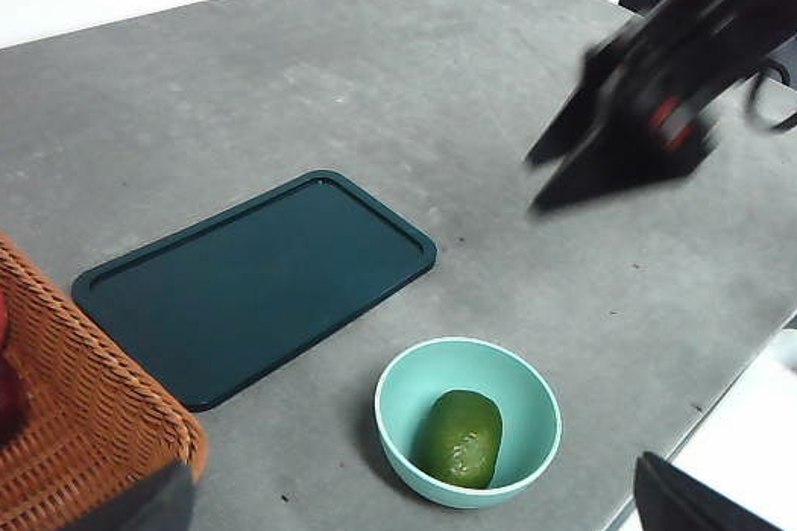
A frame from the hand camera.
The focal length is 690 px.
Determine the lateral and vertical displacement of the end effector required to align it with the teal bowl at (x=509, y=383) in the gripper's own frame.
right: 6.3cm, down: 14.3cm
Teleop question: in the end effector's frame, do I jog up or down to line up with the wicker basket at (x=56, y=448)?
down
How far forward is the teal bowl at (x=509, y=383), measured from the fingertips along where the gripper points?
32.4cm
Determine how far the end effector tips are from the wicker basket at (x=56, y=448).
38.0cm
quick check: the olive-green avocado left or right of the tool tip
right
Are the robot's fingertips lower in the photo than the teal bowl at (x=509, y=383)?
yes
